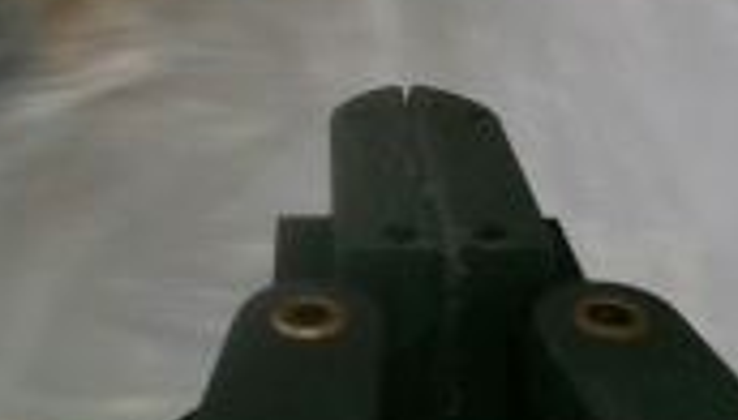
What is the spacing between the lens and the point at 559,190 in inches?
8.84

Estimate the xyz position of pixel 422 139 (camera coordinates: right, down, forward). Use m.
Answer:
(0.006, -0.008, 0.103)

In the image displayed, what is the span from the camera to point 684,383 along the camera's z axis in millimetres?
67

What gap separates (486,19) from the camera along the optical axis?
0.257 m

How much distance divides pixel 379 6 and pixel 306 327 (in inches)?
7.52

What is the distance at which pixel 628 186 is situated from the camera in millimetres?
228

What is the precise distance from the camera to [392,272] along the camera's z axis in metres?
0.083

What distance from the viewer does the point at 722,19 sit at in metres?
0.271

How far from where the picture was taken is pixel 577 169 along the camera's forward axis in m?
0.230

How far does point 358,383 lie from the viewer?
0.067 m

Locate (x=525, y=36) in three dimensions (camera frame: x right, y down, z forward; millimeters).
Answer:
(42, -48, 254)

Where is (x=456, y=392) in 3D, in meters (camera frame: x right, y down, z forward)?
(0.007, 0.016, 0.084)

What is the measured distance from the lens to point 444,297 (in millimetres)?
83
